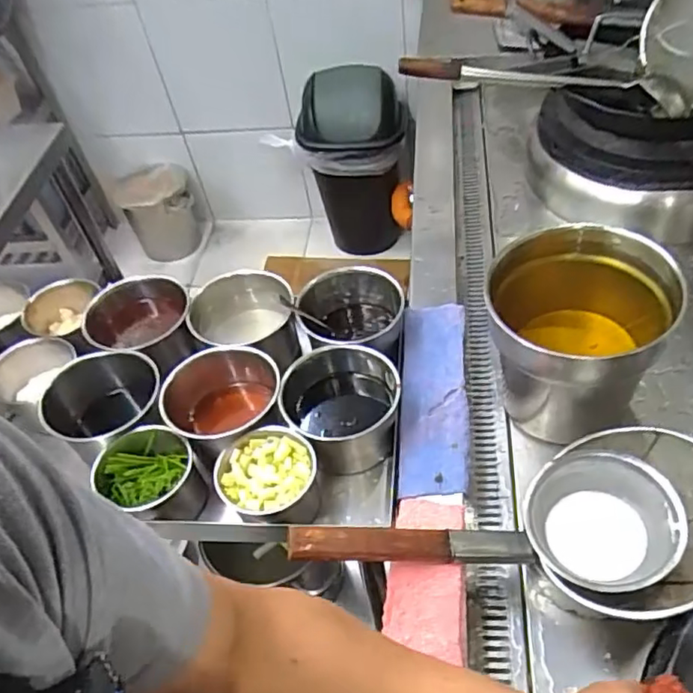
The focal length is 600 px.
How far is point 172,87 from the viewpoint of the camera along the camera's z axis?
210.6 cm

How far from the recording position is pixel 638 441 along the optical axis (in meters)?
0.71

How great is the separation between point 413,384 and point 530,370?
0.588 ft

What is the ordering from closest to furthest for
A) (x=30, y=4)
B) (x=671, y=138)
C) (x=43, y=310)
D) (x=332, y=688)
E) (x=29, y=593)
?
1. (x=29, y=593)
2. (x=332, y=688)
3. (x=43, y=310)
4. (x=671, y=138)
5. (x=30, y=4)

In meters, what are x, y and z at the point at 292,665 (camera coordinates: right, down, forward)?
(-0.033, 0.197, 0.349)

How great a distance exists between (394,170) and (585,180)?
953mm

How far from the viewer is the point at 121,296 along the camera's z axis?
3.164ft

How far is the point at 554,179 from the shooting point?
125.6cm

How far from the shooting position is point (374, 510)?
2.589ft

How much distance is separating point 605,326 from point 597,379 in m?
0.13

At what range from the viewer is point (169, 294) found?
984mm

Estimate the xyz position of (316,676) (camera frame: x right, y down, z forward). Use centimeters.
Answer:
(-1.8, 20.7, 35.0)

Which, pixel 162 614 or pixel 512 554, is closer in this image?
pixel 162 614

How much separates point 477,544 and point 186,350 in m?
0.50

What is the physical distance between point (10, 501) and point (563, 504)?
26.09 inches

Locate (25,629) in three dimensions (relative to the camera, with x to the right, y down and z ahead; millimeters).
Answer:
(-108, 96, 198)

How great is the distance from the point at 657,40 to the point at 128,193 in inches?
63.80

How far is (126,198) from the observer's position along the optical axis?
7.057 feet

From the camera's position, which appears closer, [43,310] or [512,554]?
[512,554]

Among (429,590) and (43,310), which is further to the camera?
(43,310)

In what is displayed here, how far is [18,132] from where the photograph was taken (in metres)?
1.37

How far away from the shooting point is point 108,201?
87.92 inches

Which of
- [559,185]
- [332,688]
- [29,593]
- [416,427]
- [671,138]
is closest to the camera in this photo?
[29,593]
